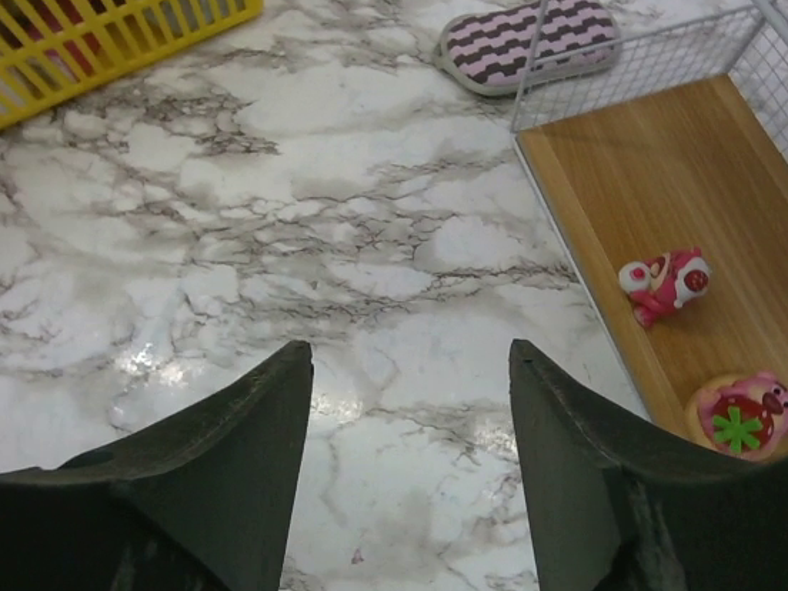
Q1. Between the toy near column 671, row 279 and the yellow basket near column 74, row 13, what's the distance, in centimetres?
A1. 45.1 cm

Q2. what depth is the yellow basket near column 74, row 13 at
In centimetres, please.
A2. 39.9 cm

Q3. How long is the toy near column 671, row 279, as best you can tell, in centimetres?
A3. 5.4 cm

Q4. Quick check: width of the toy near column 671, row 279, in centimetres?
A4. 3.4 cm

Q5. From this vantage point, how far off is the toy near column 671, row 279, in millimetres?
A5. 343 mm

